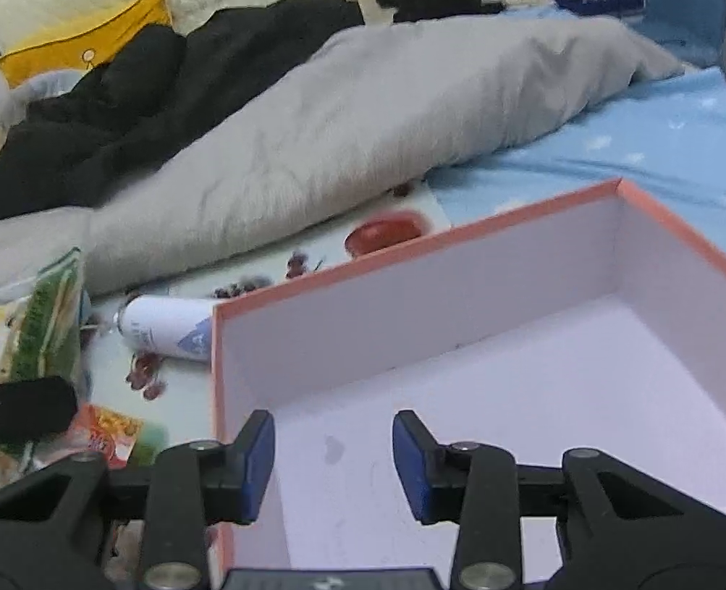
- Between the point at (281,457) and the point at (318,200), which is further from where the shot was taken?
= point at (318,200)
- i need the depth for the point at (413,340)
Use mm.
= 427
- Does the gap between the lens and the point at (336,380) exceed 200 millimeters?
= Yes.
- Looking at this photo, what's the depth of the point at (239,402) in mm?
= 356
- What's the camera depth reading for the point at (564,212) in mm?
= 390
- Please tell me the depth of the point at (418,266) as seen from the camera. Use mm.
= 388
